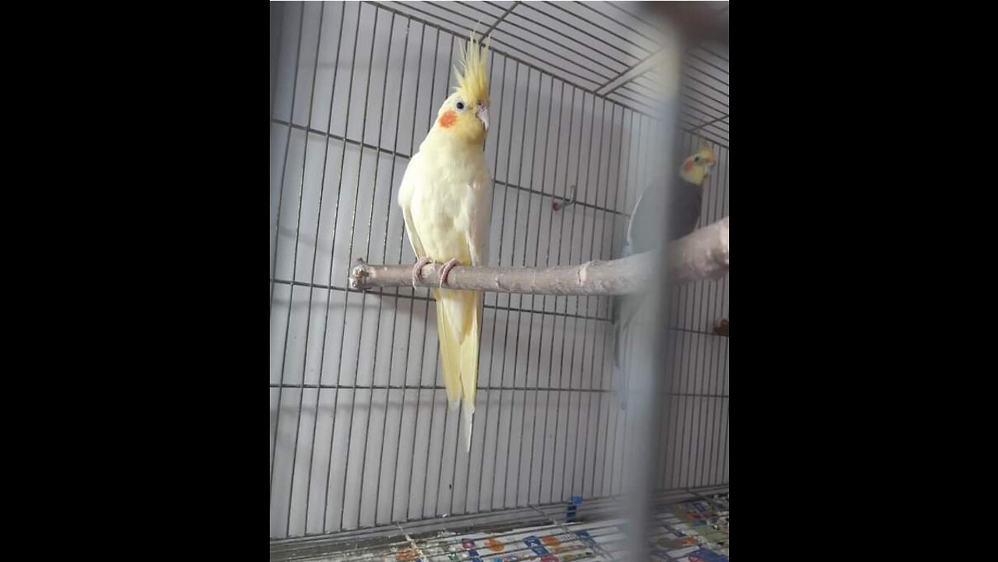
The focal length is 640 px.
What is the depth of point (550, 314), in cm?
45.7
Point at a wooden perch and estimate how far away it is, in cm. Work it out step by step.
Position in the image: (569, 277)
Endpoints: (350, 286), (727, 256)
Size in pixels = √((727 - 350)² + (286 - 256)²) = 378 px
Physical size ≈ 23.4 cm
Distance from the camera = focal length · physical size / size in pixels = 640 · 23.4 / 378 = 39.6 cm
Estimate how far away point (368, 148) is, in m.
0.468
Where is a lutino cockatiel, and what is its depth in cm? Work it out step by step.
Position in the image: (455, 220)
Endpoints: (467, 448), (473, 34)
Size in pixels = √((473 - 467)² + (448 - 34)²) = 414 px
Physical size ≈ 32.0 cm
Distance from the camera = focal length · physical size / size in pixels = 640 · 32.0 / 414 = 49.5 cm
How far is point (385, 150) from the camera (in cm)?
47.5
